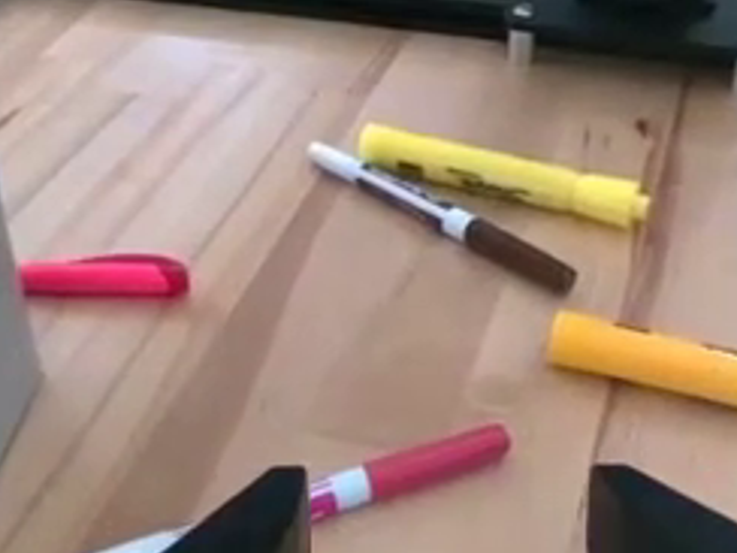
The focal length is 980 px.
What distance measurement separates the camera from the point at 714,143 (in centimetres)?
43.1

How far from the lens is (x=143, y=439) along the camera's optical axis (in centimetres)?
32.0

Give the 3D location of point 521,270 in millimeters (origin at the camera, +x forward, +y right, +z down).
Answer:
(371, 58, -2)

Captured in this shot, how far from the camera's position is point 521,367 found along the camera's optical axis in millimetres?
336

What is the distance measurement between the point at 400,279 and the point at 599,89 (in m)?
0.162

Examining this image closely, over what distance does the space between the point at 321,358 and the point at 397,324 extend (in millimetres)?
31

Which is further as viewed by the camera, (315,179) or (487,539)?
(315,179)

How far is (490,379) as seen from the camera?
1.093ft

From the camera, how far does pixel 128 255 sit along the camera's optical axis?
1.229 ft

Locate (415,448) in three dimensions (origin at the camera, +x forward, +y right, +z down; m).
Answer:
(0.300, 0.015, 0.054)

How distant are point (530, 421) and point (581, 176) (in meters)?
0.121

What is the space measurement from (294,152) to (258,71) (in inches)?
3.03

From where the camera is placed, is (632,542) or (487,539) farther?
(487,539)

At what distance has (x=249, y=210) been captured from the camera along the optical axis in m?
0.414

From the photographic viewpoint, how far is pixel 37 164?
1.473 feet

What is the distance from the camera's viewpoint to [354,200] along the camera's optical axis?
1.357 feet

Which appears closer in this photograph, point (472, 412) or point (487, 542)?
point (487, 542)
